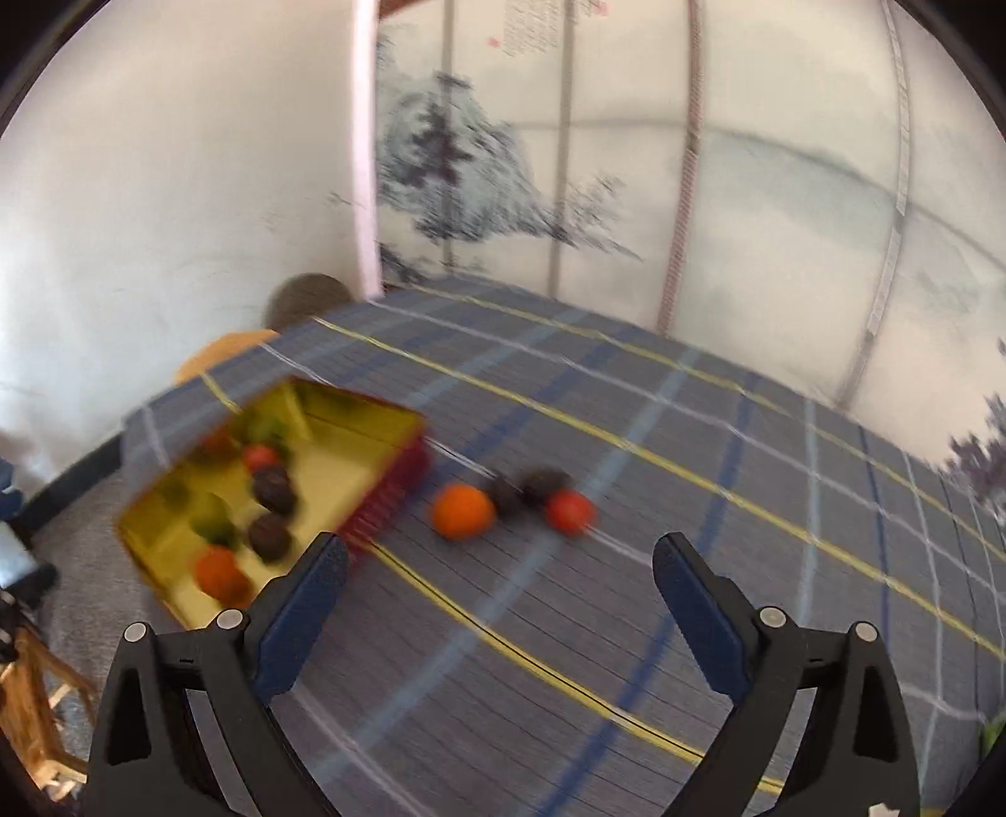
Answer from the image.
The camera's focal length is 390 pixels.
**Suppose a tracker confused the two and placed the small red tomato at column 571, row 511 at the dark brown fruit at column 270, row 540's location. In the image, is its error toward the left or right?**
Left.

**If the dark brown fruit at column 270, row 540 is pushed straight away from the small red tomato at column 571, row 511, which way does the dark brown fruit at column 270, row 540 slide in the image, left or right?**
Left.

